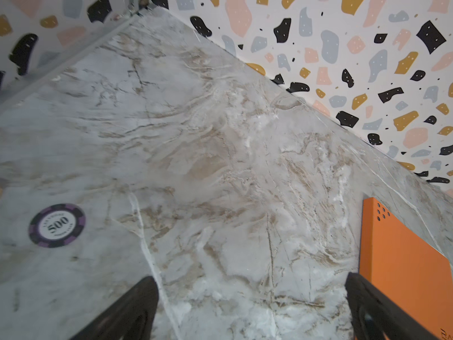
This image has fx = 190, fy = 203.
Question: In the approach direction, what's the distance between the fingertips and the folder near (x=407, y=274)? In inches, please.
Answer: 6.6 inches

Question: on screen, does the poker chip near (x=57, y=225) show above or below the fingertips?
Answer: above

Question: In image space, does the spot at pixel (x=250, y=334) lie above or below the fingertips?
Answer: below

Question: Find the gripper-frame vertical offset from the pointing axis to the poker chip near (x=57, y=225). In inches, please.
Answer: down: 1.3 inches

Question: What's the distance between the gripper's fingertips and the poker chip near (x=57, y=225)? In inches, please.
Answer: 8.3 inches

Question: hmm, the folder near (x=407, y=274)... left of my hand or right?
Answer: right

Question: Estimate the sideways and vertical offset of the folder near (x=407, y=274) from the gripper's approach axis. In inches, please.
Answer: right: 11.1 inches and down: 8.1 inches

